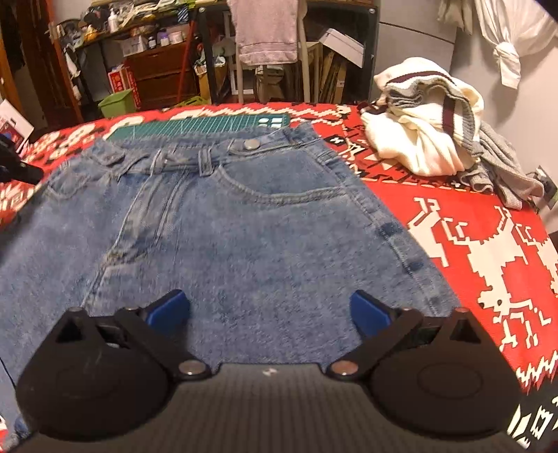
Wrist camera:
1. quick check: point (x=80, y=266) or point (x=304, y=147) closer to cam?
point (x=80, y=266)
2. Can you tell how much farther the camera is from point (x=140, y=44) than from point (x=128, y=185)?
about 102.8cm
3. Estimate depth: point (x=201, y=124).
about 35.1cm
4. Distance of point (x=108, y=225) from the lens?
about 19.7cm
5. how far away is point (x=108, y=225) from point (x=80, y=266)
about 4.5cm
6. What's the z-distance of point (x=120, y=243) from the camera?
about 18.3cm
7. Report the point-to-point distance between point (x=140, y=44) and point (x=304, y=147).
about 178.4cm
